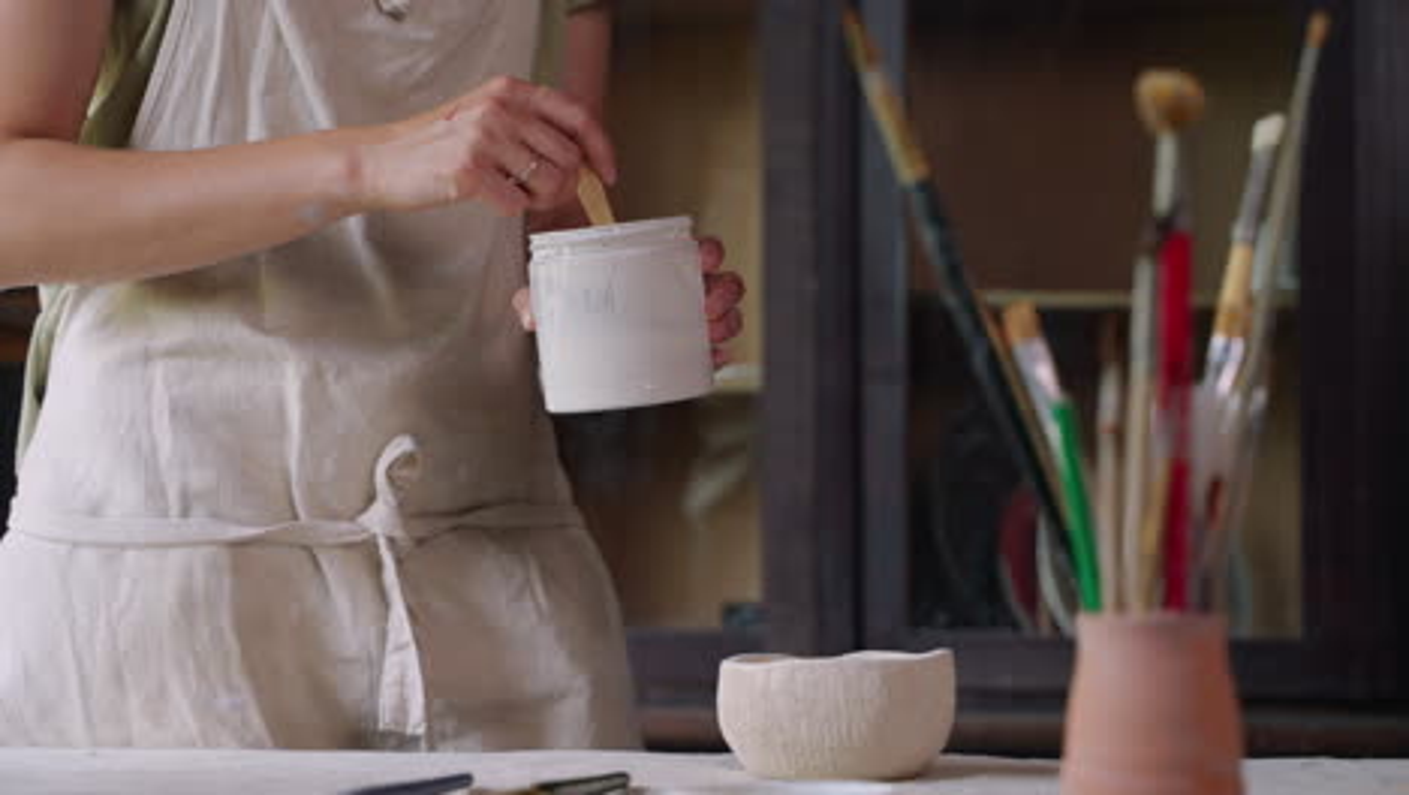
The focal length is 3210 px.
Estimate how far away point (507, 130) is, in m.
1.740
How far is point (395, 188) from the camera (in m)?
1.764
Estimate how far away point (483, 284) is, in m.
1.987
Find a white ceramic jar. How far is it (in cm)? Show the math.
Pixel: (621, 317)
Edge pixels: (612, 227), (627, 408)
Apparent size = √((627 - 612)² + (408 - 227)²) = 182 px
Real size ≈ 10.1 cm
Depth = focal length · real size / apparent size = 3210 · 10.1 / 182 = 178.1 cm
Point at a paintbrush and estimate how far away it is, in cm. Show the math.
Pixel: (1265, 308)
Edge pixels: (1211, 591), (1320, 13)
Apparent size = √((1320 - 1211)² + (591 - 13)²) = 588 px
Real size ≈ 24.8 cm
Depth = focal length · real size / apparent size = 3210 · 24.8 / 588 = 135.4 cm
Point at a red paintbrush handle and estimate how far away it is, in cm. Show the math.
Pixel: (1175, 408)
Edge pixels: (1175, 230), (1178, 609)
Apparent size = √((1178 - 1175)² + (609 - 230)²) = 379 px
Real size ≈ 15.4 cm
Depth = focal length · real size / apparent size = 3210 · 15.4 / 379 = 130.4 cm
